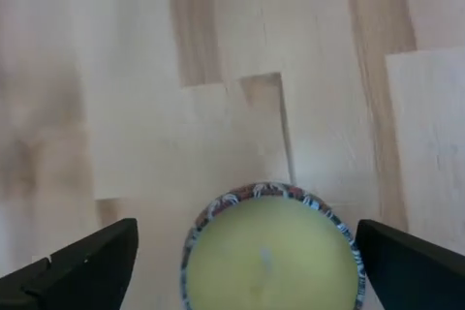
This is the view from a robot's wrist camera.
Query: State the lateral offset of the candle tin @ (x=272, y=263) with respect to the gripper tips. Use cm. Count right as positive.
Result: +0.7
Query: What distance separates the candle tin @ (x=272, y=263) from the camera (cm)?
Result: 10.3
